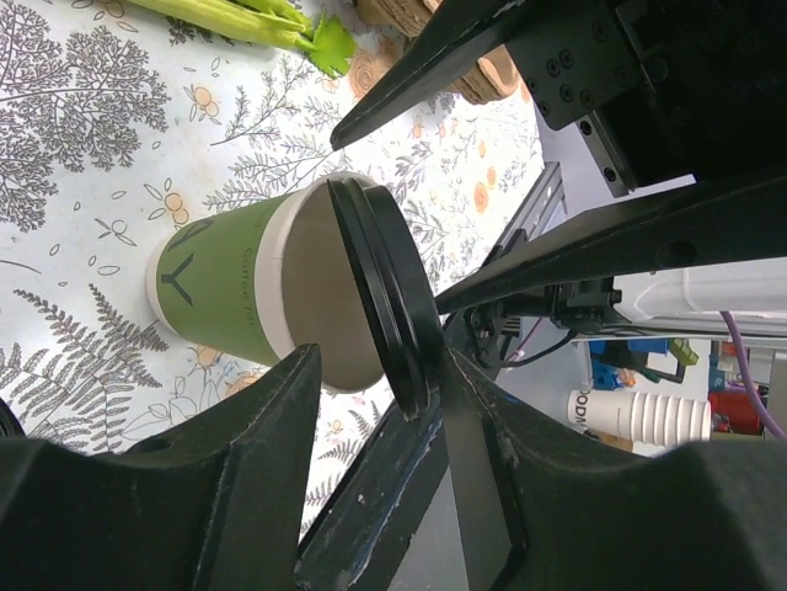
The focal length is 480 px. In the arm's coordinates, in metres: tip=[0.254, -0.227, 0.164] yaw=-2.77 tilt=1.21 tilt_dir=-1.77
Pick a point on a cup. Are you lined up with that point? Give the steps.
Cup: at (252, 282)
Going straight down, the gripper lands at: (379, 358)
Gap right in the image ≈ -0.012 m
Gap up in the image ≈ 0.025 m
Image right, in the arm's axes = (cos(yaw), sin(yaw)) = (cos(-2.77), sin(-2.77)) = (-0.932, -0.363)
Image up, in the arm's axes = (-sin(yaw), cos(yaw)) = (0.363, -0.932)
Move = gap right * image right + gap up * image up = -0.012 * (-0.932, -0.363) + 0.025 * (0.363, -0.932) = (0.020, -0.019) m
Target = tip + move = (0.254, -0.227) + (0.020, -0.019) = (0.274, -0.246) m
Distance to move = sqrt(0.020^2 + (-0.019)^2) = 0.028 m
Lined up (within 0.02 m)? 0.028 >= 0.02, so no
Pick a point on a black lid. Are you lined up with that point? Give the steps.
Black lid: at (391, 282)
Going straight down, the gripper lands at: (379, 358)
Gap right in the image ≈ -0.007 m, after correcting for the viewing angle (in raw pixels, the point is right of the landing spot)
Gap up in the image ≈ 0.023 m
Image right, in the arm's axes = (cos(yaw), sin(yaw)) = (cos(-2.77), sin(-2.77)) = (-0.932, -0.363)
Image up, in the arm's axes = (-sin(yaw), cos(yaw)) = (0.363, -0.932)
Move = gap right * image right + gap up * image up = -0.007 * (-0.932, -0.363) + 0.023 * (0.363, -0.932) = (0.015, -0.019) m
Target = tip + move = (0.254, -0.227) + (0.015, -0.019) = (0.269, -0.246) m
Distance to move = sqrt(0.015^2 + (-0.019)^2) = 0.024 m
Lined up (within 0.02 m)? 0.024 >= 0.02, so no
